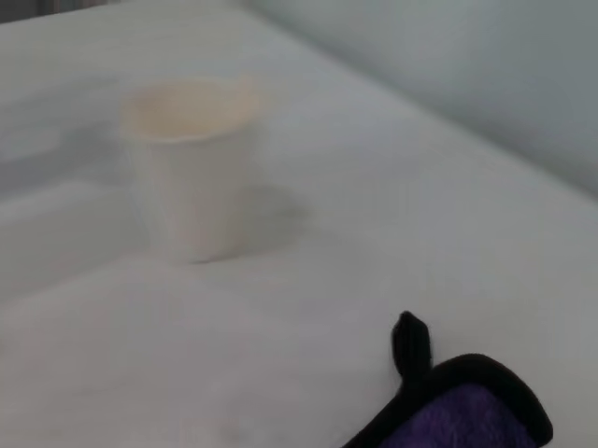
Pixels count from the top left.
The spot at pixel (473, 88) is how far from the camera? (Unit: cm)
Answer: About 43.9 centimetres.
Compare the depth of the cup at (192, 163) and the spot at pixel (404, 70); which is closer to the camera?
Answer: The cup at (192, 163).
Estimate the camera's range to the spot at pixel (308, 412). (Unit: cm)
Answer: About 24.2 centimetres.
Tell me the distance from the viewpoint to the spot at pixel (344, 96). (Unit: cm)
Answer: About 46.1 centimetres.
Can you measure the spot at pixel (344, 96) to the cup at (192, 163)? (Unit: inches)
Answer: About 9.2 inches.
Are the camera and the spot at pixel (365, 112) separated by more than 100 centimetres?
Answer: No.
